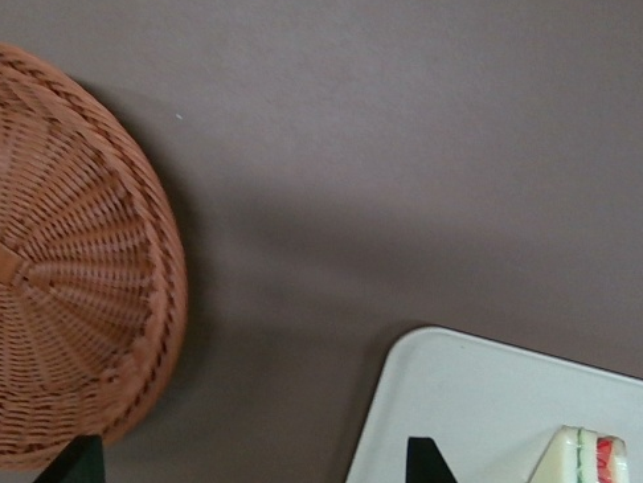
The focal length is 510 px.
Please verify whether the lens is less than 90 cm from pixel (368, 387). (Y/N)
Y.
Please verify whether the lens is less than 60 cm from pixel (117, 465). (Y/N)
Y.
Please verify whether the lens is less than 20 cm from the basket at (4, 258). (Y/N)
N.
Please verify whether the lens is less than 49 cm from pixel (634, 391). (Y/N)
Y.
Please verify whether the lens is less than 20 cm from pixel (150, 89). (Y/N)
N.
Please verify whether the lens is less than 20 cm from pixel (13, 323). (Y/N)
N.
